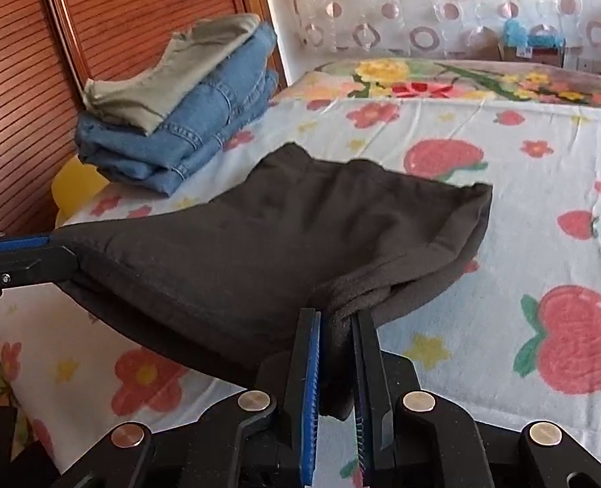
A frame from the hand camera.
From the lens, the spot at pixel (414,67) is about 1387 mm away.
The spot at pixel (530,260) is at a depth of 259 mm.
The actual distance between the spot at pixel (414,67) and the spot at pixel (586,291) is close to 1362 mm.
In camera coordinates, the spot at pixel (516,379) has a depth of 201 mm.
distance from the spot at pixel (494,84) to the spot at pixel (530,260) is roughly 1161 mm
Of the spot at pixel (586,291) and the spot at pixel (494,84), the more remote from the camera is the spot at pixel (494,84).
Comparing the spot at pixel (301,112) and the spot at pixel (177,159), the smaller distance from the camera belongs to the spot at pixel (177,159).
